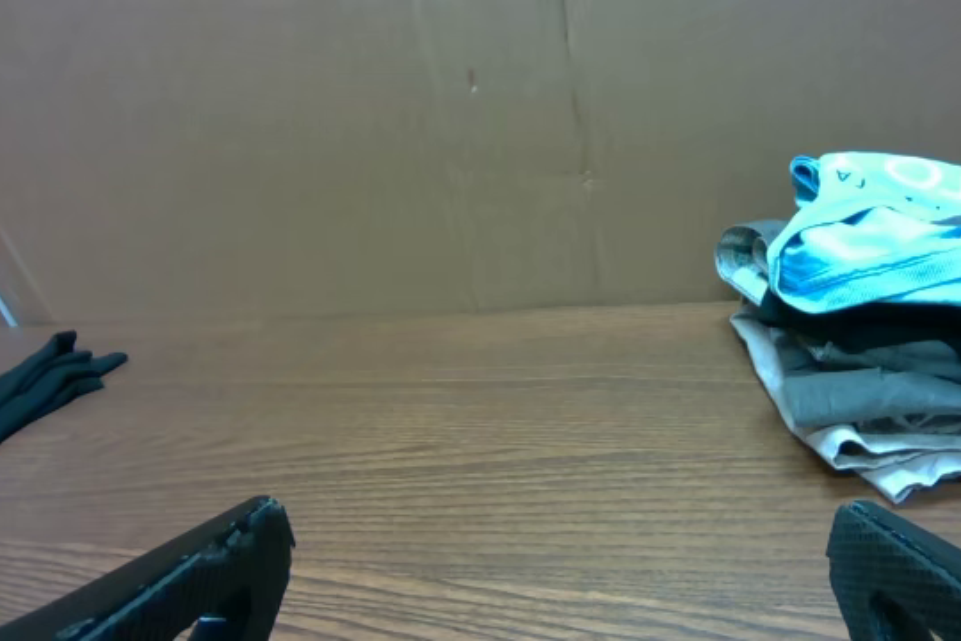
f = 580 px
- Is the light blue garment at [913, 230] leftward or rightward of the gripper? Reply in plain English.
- To reach the light blue garment at [913, 230], the hand has to go right.
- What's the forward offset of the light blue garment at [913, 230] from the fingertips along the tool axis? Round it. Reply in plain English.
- Moving straight along its axis, the tool tip reaches the level of the light blue garment at [913, 230] after 24 cm.
